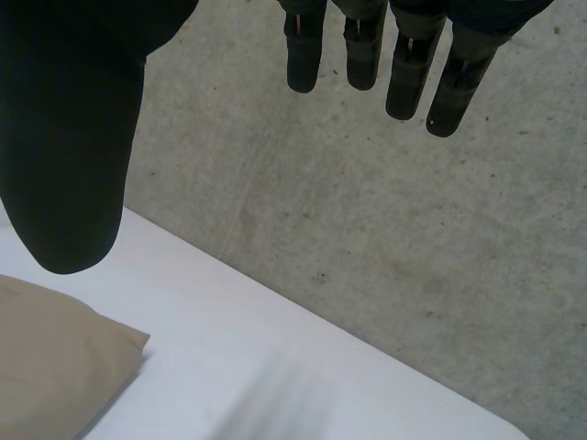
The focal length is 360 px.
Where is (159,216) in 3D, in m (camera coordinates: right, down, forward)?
(-0.285, -0.001, 0.786)

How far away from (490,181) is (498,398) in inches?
14.89

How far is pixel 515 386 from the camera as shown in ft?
2.01

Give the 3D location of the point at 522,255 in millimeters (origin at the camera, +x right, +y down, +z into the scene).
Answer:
(380, 63, 586)

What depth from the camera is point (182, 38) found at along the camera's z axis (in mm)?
720

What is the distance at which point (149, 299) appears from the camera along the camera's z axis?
542 millimetres

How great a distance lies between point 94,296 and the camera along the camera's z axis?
0.51m

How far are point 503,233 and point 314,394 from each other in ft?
1.31

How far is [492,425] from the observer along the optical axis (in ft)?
1.96

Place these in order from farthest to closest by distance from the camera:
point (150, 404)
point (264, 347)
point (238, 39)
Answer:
point (238, 39) > point (264, 347) > point (150, 404)

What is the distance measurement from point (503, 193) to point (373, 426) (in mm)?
409

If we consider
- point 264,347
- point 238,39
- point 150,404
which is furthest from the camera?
point 238,39

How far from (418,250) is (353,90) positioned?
305 millimetres

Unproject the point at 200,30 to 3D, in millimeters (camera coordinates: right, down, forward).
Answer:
(-177, -367, 706)

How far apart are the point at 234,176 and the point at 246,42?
10.03 inches

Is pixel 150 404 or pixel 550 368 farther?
pixel 550 368

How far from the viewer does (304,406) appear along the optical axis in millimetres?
457

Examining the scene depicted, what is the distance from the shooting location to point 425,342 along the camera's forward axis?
0.65 m

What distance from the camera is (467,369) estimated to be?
63.3cm

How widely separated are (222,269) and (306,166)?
262 millimetres

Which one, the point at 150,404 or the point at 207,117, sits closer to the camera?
the point at 150,404

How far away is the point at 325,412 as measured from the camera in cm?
46.3

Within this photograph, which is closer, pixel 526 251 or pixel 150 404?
pixel 150 404
